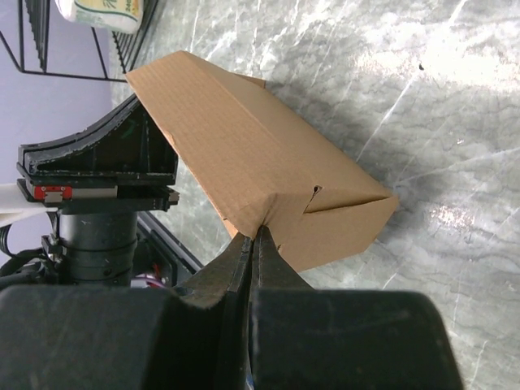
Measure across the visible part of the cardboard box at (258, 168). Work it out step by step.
True span ≈ 19.7 cm
Edges: (142, 67), (356, 253)
Apparent span = sqrt((356 - 142)^2 + (253 - 67)^2) = 284 px
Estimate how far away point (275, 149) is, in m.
0.159
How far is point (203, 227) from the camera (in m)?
0.455
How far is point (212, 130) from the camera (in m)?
0.167
